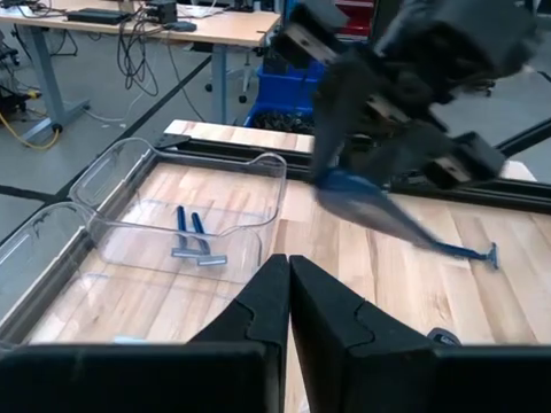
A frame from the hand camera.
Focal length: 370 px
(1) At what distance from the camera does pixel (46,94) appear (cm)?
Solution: Pixel (46,94) sits about 240.1 cm away.
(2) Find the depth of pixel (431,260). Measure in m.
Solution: It's 0.539 m away.
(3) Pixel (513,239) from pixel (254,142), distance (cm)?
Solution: Straight line: 48.6 cm.
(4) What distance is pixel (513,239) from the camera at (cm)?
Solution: I'd say 59.2 cm.
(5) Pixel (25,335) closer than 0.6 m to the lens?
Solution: yes
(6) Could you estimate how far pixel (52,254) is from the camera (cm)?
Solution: Close to 42.8 cm.
